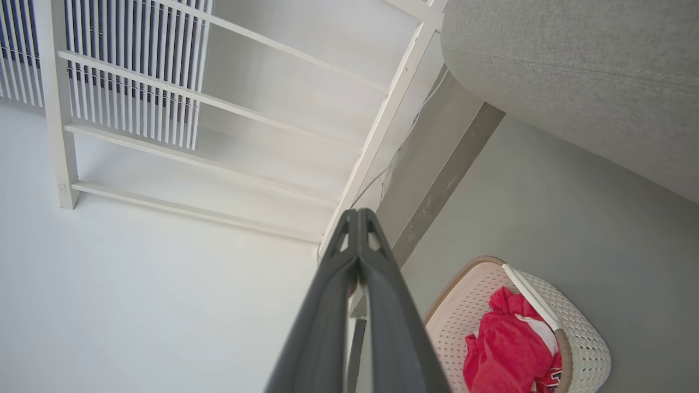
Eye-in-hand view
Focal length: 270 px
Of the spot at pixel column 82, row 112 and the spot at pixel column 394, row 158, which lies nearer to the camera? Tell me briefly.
The spot at pixel column 82, row 112.

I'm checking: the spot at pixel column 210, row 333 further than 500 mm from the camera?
Yes.

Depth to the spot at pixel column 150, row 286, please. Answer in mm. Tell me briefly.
I'd say 818 mm.

